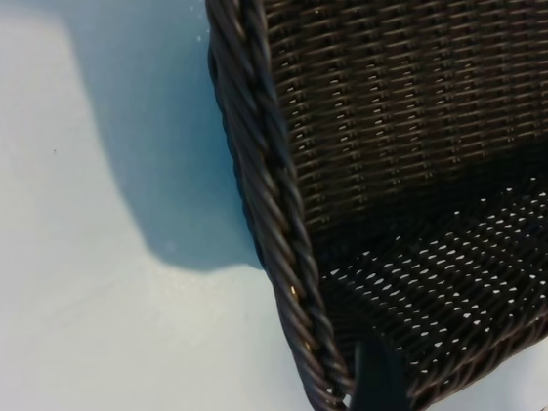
- quick check: pixel (433,26) or the basket at (277,195) closer to cam?
= basket at (277,195)
- Depth reading at pixel (4,386)? In centimeters, please. Digits only.
= 19.7
- Find the depth of pixel (69,337). In centimeters, please. Digits only.
= 20.4
- Tell me the distance from the camera to pixel (399,67). In centimeters, please. Digits only.
= 23.4
- camera to pixel (116,362) distance pls
In centimeters, please. Digits only.
= 21.7
